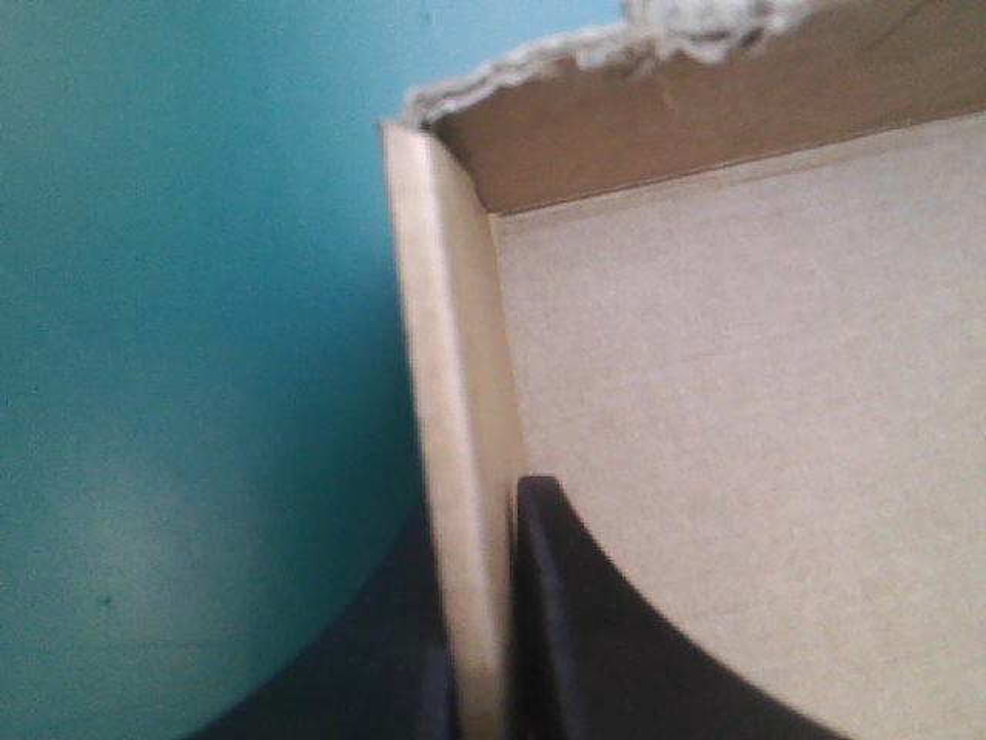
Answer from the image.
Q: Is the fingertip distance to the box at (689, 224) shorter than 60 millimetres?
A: No
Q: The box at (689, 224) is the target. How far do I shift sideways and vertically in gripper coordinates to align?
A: 40 millimetres to the right / 38 millimetres up
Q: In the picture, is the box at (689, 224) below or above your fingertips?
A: Above
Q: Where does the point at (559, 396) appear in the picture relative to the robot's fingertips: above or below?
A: Above
